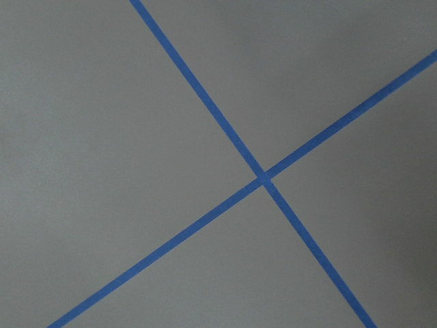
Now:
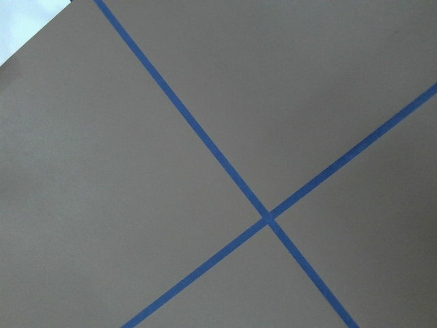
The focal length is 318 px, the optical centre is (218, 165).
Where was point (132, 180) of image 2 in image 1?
[114, 132]
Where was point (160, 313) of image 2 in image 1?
[141, 276]
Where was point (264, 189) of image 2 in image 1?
[261, 146]
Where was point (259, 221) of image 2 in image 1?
[254, 181]
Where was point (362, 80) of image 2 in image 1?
[375, 29]
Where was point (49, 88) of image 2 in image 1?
[21, 23]
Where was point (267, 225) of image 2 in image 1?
[262, 186]
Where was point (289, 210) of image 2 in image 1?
[287, 170]
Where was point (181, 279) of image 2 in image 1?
[165, 241]
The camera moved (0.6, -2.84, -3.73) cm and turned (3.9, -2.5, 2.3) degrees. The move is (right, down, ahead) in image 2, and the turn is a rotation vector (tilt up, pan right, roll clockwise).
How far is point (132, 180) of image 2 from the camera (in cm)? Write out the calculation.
Same point in image 1: (114, 132)
Lens distortion: small
Without the rotation = (114, 132) rotated by (-3.9, 2.5, -2.3) degrees = (129, 158)
Shift in y = 158 - 180 = -22 px
Pixels from centre = 158 - 165 = -7 px
Depth = (focal length × move down - pixels from centre × move ahead) / shift = (318 × (-2.84) - (-7) × (-3.73)) / (-22) = (-903.12 - 26.11) / (-22) = -929.23 / (-22) = 42.2 cm
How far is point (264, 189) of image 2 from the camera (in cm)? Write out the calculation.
Same point in image 1: (261, 146)
Lens distortion: small
Without the rotation = (261, 146) rotated by (-3.9, 2.5, -2.3) degrees = (275, 166)
Shift in y = 166 - 189 = -23 px
Pixels from centre = 166 - 165 = 1 px
Depth = (focal length × move down - pixels from centre × move ahead) / shift = (318 × (-2.84) - 1 × (-3.73)) / (-23) = (-903.12 - (-3.73)) / (-23) = -899.39 / (-23) = 39.1 cm
